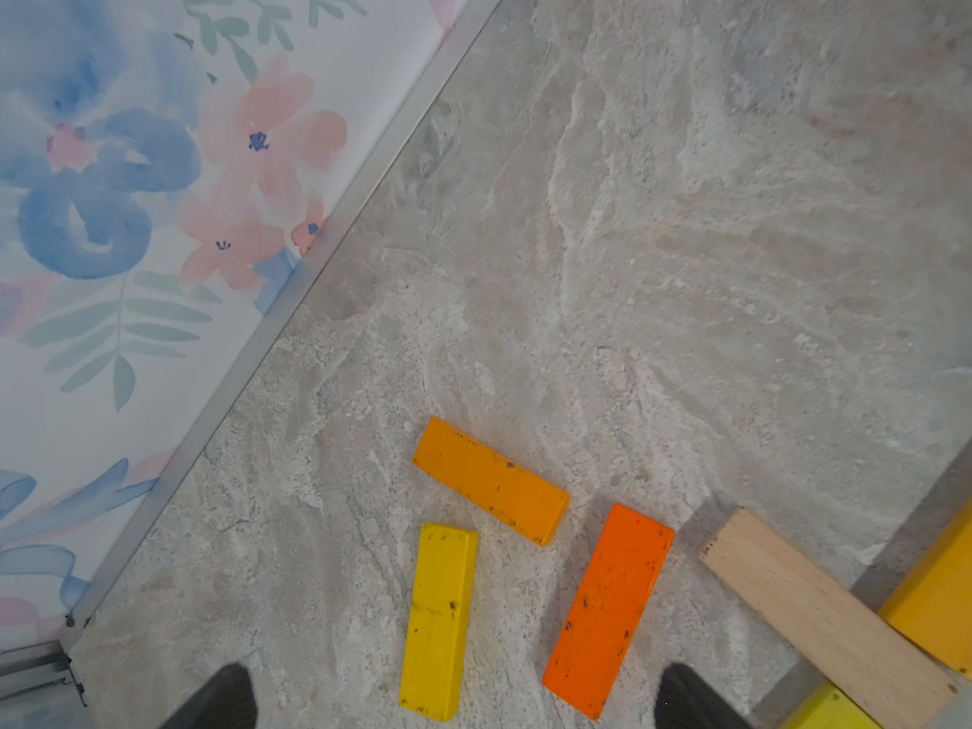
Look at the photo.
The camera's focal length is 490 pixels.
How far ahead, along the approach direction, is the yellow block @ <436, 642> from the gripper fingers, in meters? 0.115 meters
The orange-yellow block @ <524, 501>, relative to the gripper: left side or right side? right
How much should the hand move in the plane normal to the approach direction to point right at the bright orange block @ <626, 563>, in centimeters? right 7.7 centimeters and down 7.5 centimeters
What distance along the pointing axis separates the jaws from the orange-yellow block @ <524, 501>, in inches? 5.5 inches
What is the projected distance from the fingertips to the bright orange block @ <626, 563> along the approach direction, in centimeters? 10.9 centimeters
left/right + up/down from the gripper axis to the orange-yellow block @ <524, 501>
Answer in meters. right 0.033 meters and down 0.067 meters
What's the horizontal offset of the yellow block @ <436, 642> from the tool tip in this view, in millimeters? left 12 millimeters
